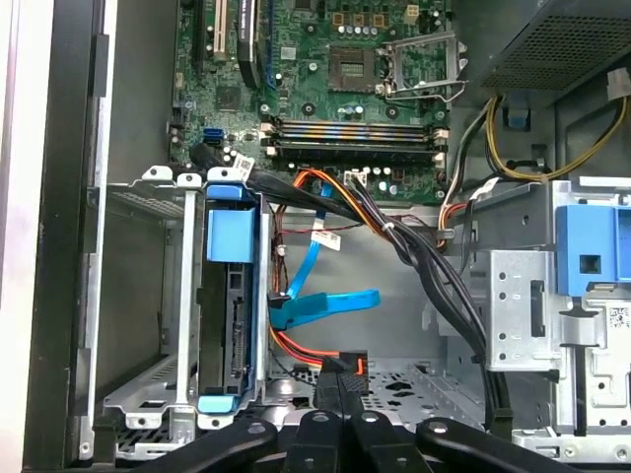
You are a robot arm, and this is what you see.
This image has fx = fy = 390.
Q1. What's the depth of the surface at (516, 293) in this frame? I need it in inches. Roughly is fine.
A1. 8 inches

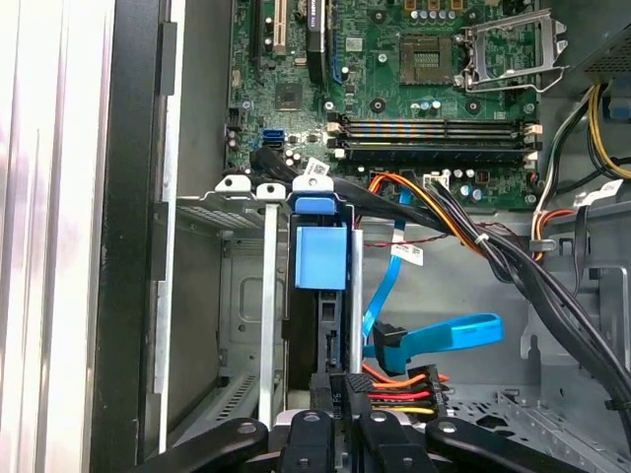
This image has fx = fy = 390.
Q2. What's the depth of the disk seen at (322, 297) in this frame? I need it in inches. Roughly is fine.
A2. 7 inches

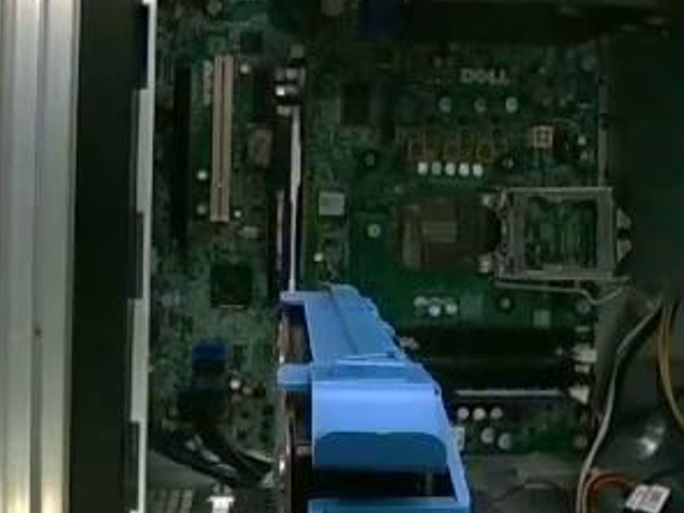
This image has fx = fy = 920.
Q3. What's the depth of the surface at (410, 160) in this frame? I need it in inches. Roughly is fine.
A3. 19 inches

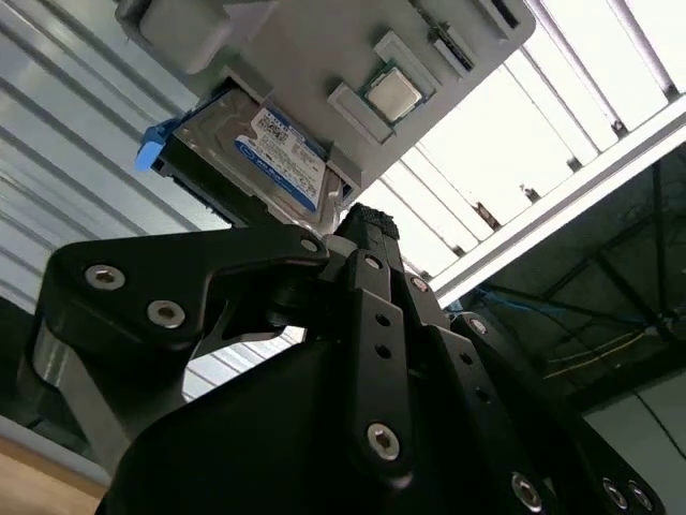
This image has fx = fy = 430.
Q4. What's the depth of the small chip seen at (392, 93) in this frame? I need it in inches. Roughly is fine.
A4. 12 inches

